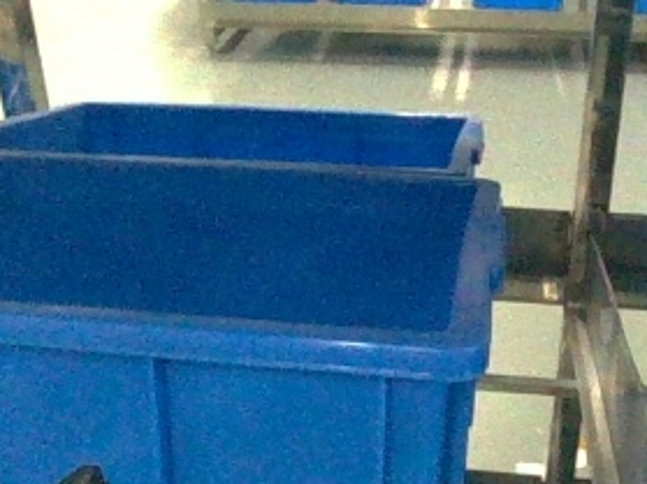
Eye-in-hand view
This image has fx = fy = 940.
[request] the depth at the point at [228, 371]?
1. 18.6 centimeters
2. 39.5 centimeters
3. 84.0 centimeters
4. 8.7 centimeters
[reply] 2. 39.5 centimeters
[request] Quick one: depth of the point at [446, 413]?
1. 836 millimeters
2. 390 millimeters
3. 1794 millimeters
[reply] 2. 390 millimeters
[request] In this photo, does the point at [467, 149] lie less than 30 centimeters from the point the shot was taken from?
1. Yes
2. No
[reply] 2. No
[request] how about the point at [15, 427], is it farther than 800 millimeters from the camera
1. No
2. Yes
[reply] 1. No
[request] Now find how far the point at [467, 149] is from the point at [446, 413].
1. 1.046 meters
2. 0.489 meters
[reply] 2. 0.489 meters
